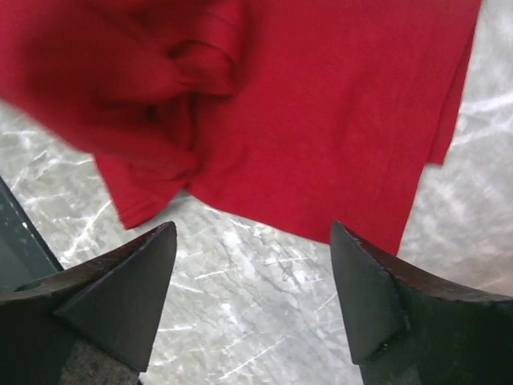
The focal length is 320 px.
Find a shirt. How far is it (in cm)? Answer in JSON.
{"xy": [321, 104], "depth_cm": 25.6}
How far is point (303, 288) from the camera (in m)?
0.28
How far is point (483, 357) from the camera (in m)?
0.05
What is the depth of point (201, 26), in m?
0.22
